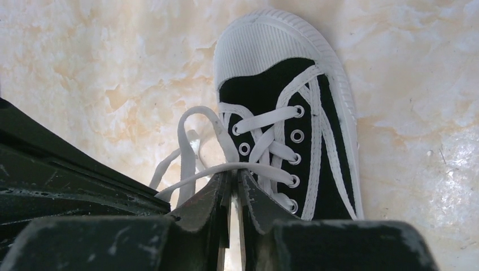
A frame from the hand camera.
* **the shoe horizontal side vs hand:** Right.
* **fingertip advance needed to reach the shoe:** 3.9cm.
